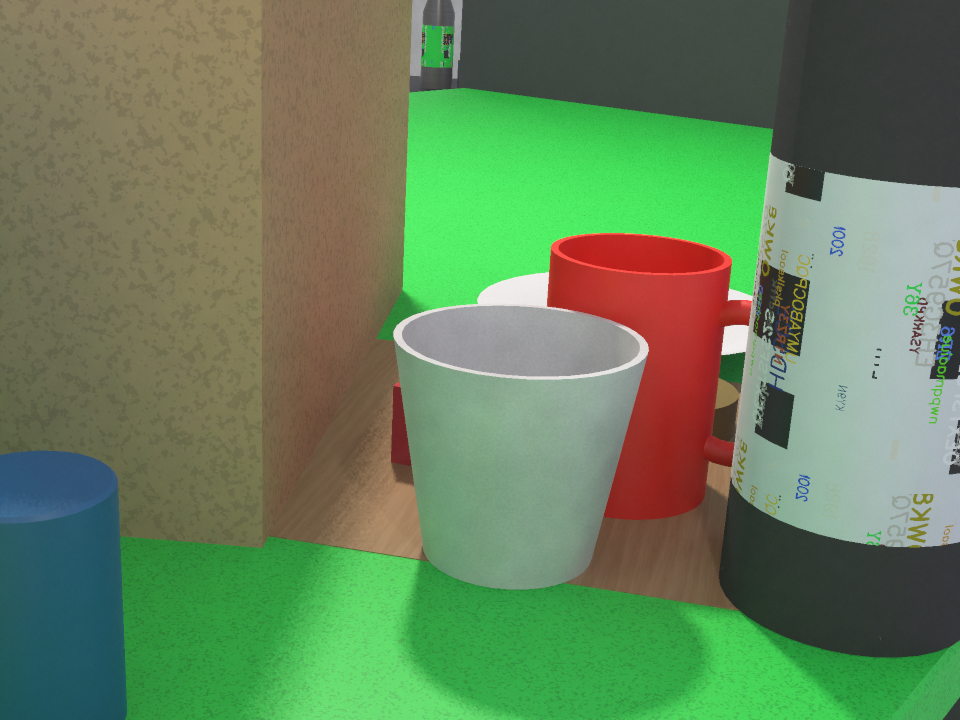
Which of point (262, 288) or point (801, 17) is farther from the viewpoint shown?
point (262, 288)

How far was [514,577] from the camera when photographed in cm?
44.2

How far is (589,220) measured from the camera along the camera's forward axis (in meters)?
1.07

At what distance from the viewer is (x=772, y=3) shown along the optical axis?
1.71m

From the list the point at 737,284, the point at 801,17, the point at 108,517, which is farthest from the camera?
the point at 737,284

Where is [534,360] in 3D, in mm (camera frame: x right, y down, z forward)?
(21, 0, 492)

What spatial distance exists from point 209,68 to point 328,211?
0.14 metres

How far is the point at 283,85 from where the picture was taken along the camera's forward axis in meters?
0.45

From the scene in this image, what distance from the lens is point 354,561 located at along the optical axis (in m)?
0.46

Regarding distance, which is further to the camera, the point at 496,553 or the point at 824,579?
the point at 496,553

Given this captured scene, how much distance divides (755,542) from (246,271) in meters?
0.20

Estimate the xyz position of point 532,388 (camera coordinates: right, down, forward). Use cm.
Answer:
(1.7, 0.9, 40.8)

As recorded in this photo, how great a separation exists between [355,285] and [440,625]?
254 mm

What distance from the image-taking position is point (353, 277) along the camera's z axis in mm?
627

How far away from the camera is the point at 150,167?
1.396 feet

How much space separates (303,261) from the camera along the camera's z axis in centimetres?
50.2

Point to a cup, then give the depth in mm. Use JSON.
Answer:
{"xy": [515, 436], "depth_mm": 416}

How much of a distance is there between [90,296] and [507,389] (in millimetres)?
152
